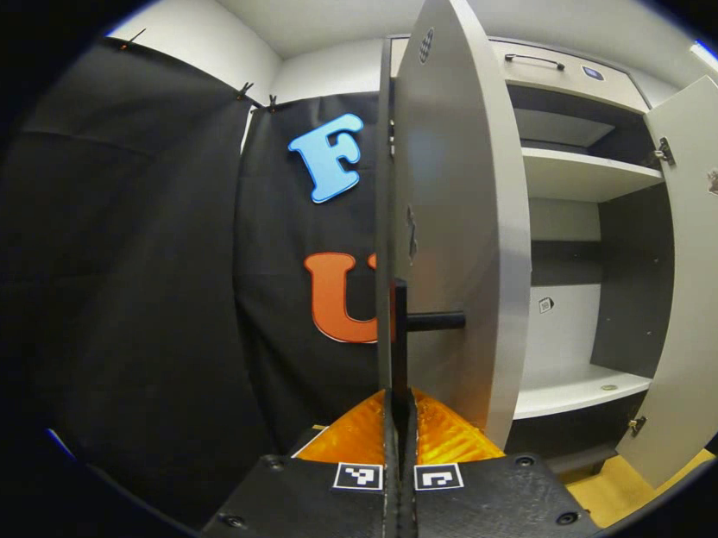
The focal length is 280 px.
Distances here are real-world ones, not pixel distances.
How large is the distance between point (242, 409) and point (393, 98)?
3.321 feet

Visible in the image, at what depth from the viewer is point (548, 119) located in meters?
0.378

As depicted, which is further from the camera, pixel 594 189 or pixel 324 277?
pixel 324 277

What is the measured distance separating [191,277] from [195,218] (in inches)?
7.31

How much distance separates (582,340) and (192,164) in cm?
118.5

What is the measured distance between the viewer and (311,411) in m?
0.829

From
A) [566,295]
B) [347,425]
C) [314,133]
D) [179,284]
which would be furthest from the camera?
[314,133]

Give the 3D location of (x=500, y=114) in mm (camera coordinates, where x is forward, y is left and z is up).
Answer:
(93, -60, 80)

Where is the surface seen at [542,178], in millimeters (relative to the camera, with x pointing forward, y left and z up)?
(381, -313, 186)

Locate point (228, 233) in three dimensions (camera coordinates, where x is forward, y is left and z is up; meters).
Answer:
(0.791, 0.412, 0.125)

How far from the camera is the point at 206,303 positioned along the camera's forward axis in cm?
71.6

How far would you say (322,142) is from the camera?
2.664 ft

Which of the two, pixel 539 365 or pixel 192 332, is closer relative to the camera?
pixel 539 365

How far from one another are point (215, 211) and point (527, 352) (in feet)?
3.130

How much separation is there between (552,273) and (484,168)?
55.6 cm

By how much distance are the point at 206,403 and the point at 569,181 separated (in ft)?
3.595

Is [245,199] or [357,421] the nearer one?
[357,421]

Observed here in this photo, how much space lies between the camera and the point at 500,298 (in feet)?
0.313

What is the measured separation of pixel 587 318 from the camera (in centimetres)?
48.4

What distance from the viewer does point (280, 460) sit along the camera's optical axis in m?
0.065

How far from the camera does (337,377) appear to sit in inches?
31.50

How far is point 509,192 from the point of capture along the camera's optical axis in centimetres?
9.4

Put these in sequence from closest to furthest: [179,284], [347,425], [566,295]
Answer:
[347,425], [566,295], [179,284]
